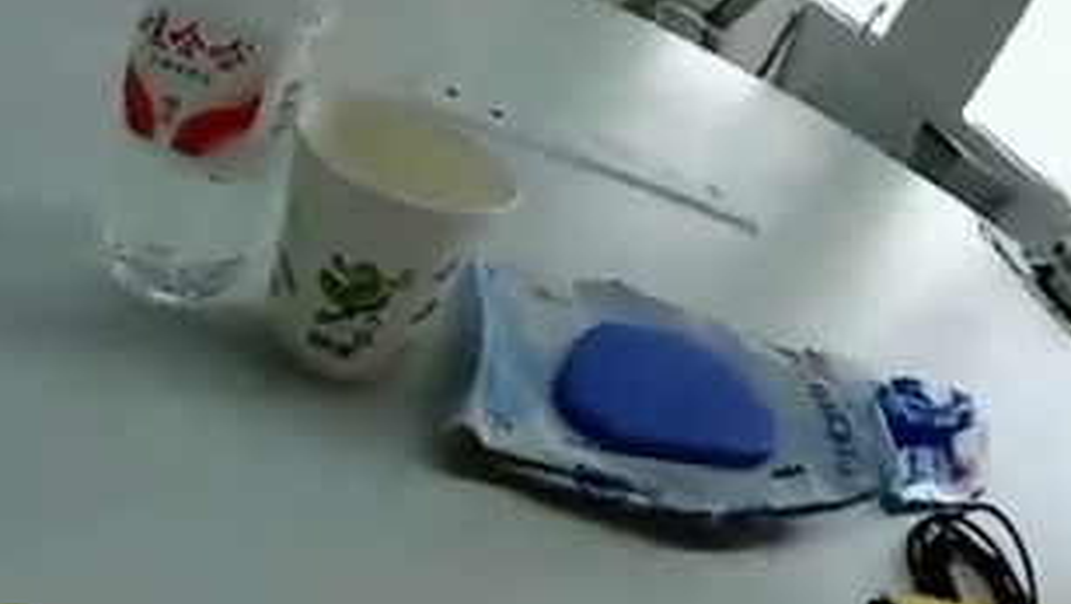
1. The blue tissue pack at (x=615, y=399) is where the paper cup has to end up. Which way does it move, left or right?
right
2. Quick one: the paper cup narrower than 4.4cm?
no
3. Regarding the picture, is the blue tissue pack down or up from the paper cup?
down
